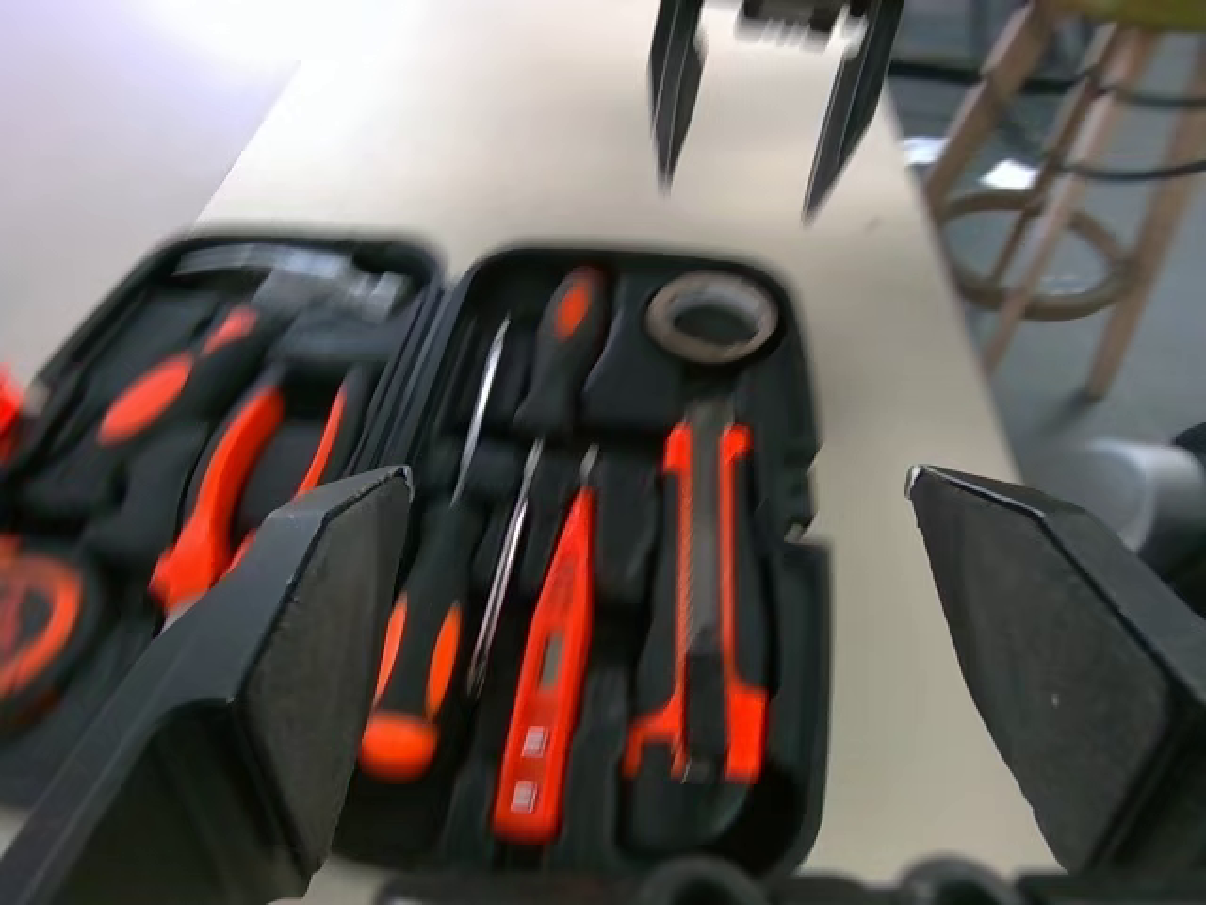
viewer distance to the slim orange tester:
0.207 m
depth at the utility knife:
0.216 m
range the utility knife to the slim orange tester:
0.047 m
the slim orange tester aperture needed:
0.017 m
